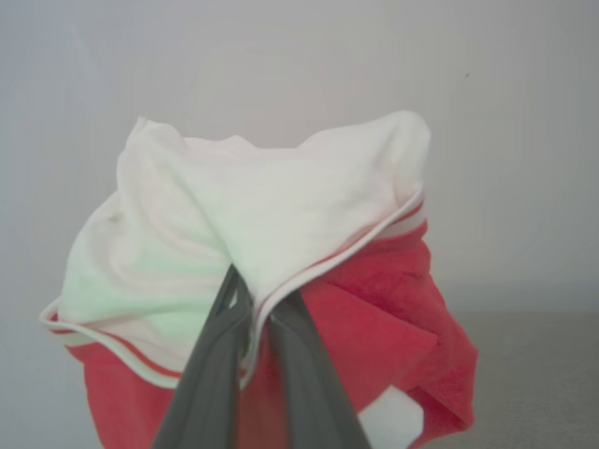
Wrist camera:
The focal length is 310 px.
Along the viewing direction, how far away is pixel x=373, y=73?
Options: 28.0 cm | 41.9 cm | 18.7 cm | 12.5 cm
41.9 cm
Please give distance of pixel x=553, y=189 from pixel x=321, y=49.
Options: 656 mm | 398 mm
398 mm
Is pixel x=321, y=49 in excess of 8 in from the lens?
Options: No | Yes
Yes
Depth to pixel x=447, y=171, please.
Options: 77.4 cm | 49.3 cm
49.3 cm
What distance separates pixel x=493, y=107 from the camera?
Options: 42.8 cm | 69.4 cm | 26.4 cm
42.8 cm
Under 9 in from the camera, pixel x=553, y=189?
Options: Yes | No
No
